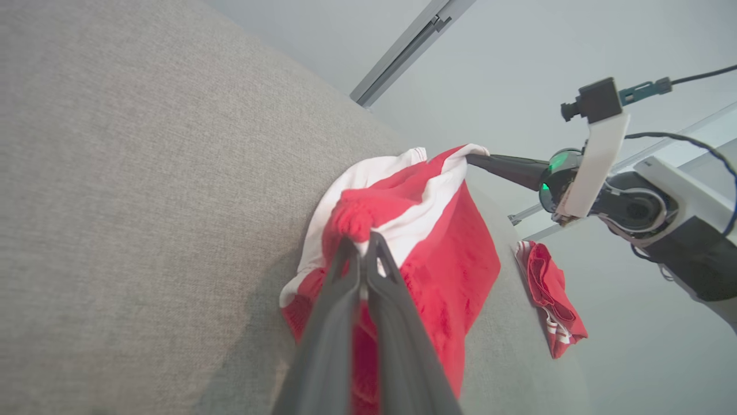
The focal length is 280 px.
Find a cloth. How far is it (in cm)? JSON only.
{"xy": [546, 278], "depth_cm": 45.1}
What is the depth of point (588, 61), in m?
0.687
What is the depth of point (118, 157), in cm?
13.1
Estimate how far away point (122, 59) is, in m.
0.157
